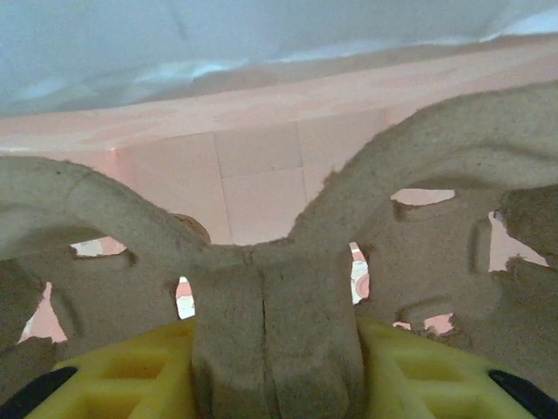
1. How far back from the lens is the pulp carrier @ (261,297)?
It's 6.5 cm away.
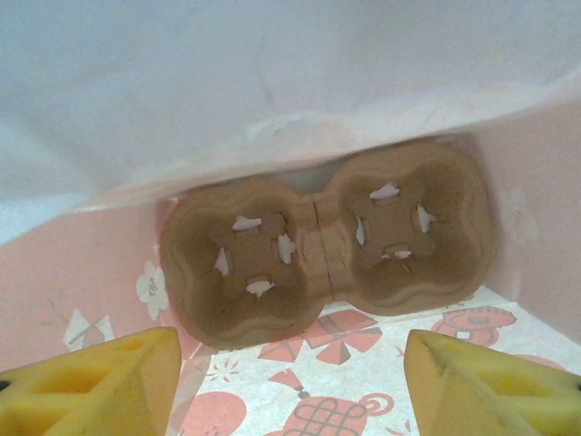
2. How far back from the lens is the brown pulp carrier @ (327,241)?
It's 23.0 cm away.
